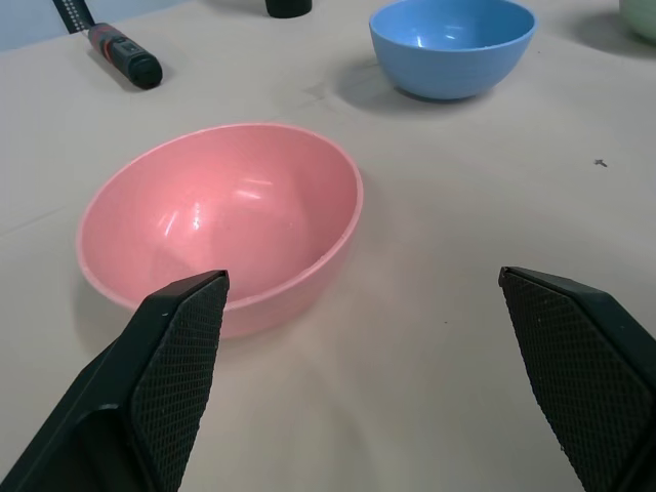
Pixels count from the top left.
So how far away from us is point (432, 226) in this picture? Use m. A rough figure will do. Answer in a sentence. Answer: The image puts point (432, 226) at a depth of 0.24 m.
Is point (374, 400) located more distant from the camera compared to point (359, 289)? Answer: no
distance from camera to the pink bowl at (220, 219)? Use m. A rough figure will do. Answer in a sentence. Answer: The depth of the pink bowl at (220, 219) is 0.25 m.
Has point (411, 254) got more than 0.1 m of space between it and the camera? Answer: yes
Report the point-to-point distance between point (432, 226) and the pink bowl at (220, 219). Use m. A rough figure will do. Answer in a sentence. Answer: Taking depth into account, point (432, 226) and the pink bowl at (220, 219) are 0.13 m apart.
